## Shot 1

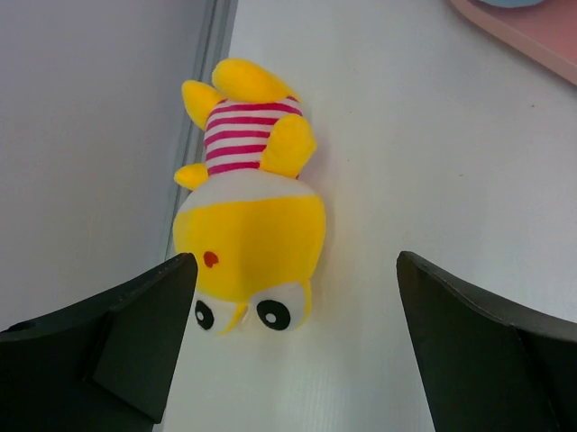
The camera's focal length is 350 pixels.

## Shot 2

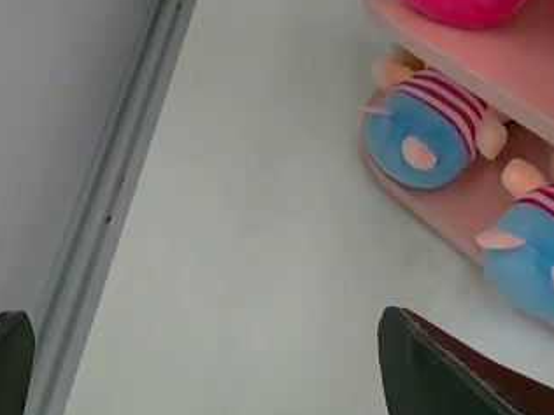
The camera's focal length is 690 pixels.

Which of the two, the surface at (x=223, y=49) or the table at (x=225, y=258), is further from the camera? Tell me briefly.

The surface at (x=223, y=49) is deeper.

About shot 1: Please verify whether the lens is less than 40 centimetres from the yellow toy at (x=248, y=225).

Yes.

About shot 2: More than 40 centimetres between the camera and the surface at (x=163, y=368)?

Yes.

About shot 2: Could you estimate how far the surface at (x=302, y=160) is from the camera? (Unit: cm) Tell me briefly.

I'd estimate 63.7 centimetres.

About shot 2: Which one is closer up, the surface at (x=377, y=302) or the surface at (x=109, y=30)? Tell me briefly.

That would be the surface at (x=377, y=302).

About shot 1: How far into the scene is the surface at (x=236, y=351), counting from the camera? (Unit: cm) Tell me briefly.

28.3 centimetres.

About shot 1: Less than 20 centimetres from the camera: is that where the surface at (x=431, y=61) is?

No.

